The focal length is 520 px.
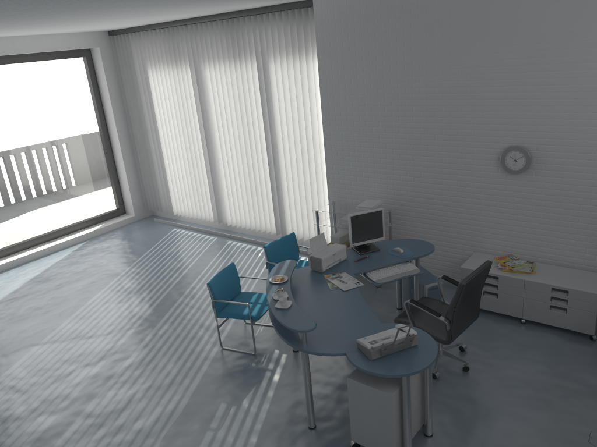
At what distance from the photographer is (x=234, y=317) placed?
490 centimetres

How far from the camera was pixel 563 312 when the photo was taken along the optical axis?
4.73 m

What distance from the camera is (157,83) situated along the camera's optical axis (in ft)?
26.5

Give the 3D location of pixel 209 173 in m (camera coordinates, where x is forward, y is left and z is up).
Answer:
(7.98, 1.38, 0.77)

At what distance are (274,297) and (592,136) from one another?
10.2 feet

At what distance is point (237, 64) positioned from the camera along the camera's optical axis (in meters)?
6.92

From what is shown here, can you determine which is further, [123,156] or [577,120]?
[123,156]

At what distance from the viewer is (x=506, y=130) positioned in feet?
16.3

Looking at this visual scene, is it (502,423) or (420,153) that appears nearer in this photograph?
(502,423)

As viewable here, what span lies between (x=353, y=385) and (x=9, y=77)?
6981 mm

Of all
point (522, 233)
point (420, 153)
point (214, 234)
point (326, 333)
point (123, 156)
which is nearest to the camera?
point (326, 333)

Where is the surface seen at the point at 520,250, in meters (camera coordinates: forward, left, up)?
(5.25, -2.26, -0.28)

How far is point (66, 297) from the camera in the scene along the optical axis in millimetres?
6537

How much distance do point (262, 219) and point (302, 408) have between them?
3814mm

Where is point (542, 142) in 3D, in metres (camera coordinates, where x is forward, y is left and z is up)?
(4.80, -2.26, 0.75)

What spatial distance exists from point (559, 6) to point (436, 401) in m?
3.44

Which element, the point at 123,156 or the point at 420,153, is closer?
the point at 420,153

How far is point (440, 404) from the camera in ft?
13.3

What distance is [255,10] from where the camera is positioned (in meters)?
6.39

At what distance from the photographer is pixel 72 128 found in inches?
332

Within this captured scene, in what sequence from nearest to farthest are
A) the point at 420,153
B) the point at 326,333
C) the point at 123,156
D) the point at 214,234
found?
the point at 326,333
the point at 420,153
the point at 214,234
the point at 123,156

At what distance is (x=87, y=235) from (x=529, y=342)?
270 inches

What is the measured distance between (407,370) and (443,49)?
3294mm
